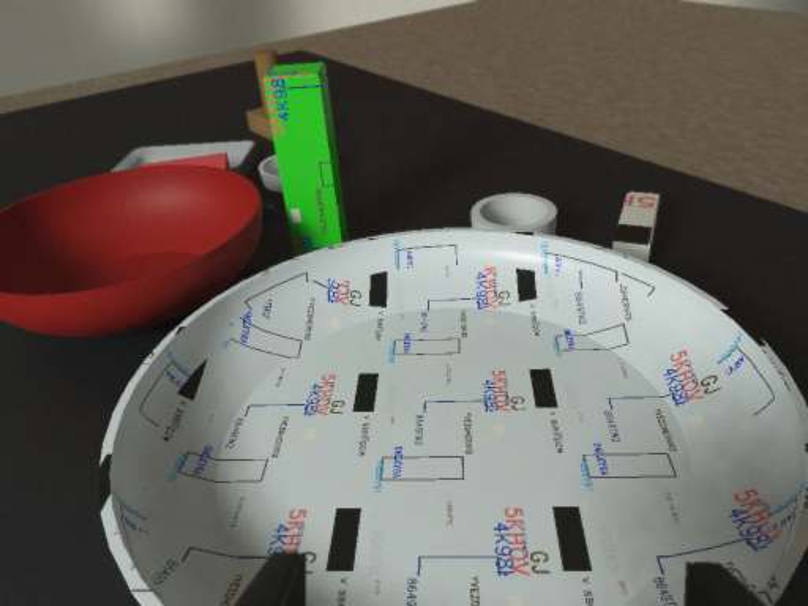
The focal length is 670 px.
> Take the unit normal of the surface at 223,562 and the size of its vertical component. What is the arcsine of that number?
67 deg.
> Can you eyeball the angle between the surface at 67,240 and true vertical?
45 deg.
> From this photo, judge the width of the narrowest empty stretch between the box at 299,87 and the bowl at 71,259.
1.2cm.
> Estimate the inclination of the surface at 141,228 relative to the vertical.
52 deg.
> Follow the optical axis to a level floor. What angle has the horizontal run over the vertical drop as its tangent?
57 deg.
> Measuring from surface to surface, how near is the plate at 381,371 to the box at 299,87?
3.0cm.
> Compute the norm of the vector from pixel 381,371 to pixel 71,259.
21.2cm.
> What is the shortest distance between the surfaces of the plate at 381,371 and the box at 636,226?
3.0cm.
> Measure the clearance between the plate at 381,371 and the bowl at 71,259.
1.0cm.
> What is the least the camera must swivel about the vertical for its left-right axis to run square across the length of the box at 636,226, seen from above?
24 deg.
